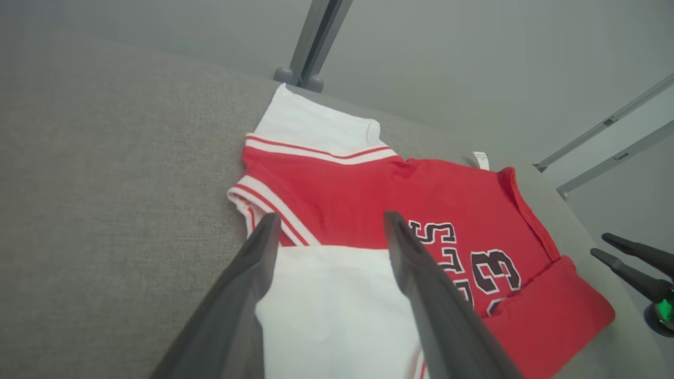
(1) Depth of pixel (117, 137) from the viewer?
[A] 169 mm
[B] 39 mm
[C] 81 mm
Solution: A
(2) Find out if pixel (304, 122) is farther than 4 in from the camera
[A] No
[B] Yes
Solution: B
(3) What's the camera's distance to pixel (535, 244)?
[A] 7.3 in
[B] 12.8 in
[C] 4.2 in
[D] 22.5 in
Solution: B
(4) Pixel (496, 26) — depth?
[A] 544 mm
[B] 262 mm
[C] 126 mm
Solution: A
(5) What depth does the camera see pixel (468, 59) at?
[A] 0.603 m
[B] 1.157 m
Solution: A
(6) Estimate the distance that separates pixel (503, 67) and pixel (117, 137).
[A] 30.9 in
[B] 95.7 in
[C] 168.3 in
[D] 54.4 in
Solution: A
